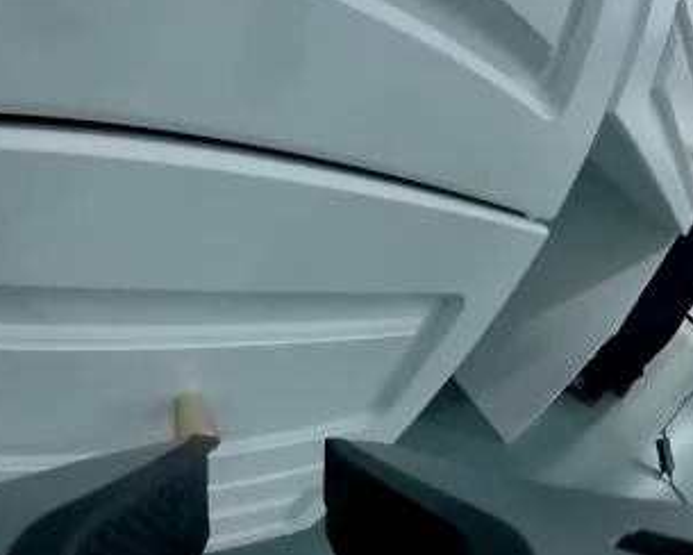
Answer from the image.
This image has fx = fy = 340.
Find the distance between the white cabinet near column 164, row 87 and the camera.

About 2.8 inches.

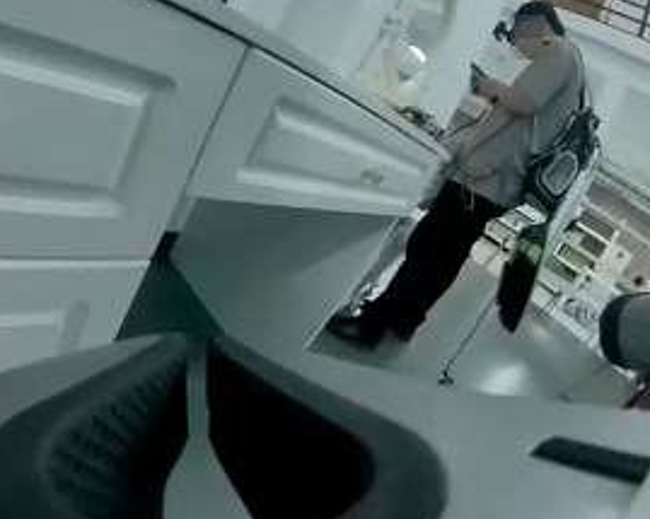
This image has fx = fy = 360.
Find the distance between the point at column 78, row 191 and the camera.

About 8.8 inches.

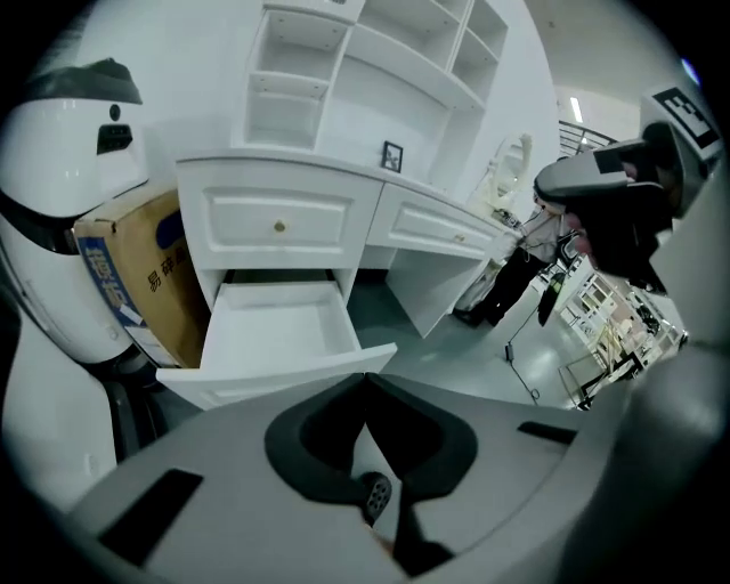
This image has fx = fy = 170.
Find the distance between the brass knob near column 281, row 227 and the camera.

About 11.5 inches.

